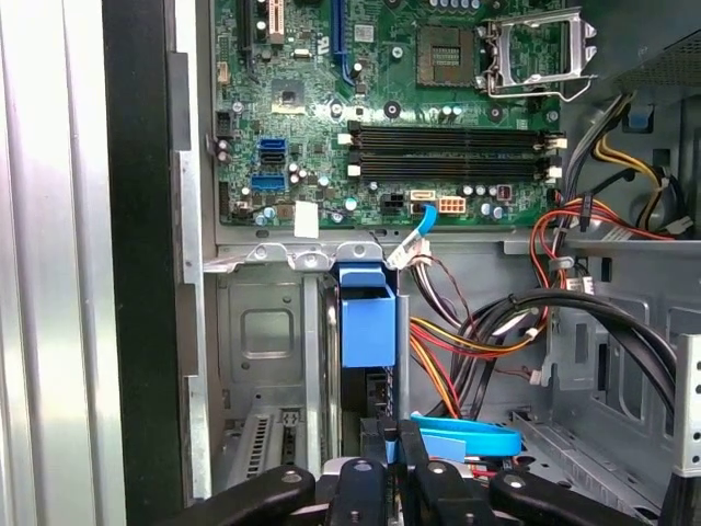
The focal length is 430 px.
foreground pick, the point at (217,424) vs the point at (515,326):
The point at (217,424)
the point at (388,152) camera depth:
299 millimeters
the point at (183,420) depth from viewpoint:
147 millimeters
depth order the point at (172,31) vs the point at (644,209) - farther:
The point at (644,209)
camera depth of the point at (31,273):
300 millimeters
the point at (172,31) / the point at (388,152) distance:
180 millimeters
